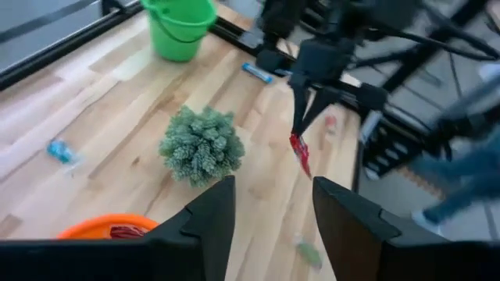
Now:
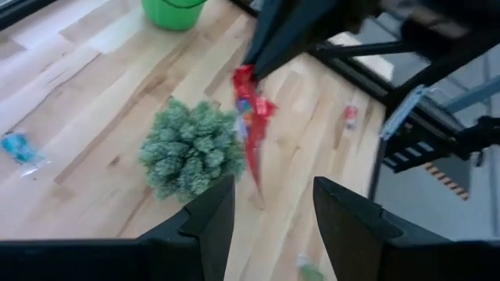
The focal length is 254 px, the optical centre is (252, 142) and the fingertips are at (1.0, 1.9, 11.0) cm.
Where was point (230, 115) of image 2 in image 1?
[230, 113]
